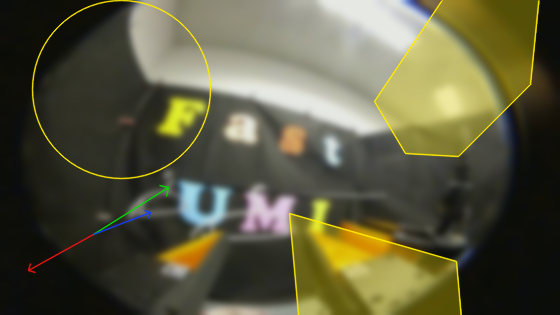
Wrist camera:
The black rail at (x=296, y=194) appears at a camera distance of 44.7 centimetres.
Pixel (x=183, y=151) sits 86.7 centimetres from the camera.
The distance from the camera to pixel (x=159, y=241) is 62.7 centimetres.
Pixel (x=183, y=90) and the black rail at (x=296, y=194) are 124.4 centimetres apart.
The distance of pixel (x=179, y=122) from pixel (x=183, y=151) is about 25.0 centimetres.
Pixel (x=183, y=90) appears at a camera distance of 100.3 centimetres.
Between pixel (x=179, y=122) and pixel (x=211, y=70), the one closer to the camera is pixel (x=179, y=122).
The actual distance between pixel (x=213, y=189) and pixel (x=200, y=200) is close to 11.0 centimetres.
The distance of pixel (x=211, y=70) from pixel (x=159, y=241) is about 213.5 centimetres.
